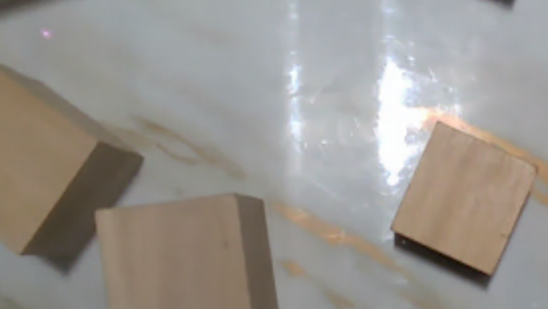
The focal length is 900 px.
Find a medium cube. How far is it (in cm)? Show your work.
Location: (465, 196)
Opposite edges: (440, 255), (490, 142)
Size in pixels = √((490 - 440)² + (255 - 142)²) = 124 px
Actual size ≈ 5.2 cm
Distance from the camera = focal length · actual size / size in pixels = 900 · 5.2 / 124 = 37.7 cm
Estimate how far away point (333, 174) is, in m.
0.427
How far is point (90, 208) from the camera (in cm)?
40.3
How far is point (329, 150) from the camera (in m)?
0.427
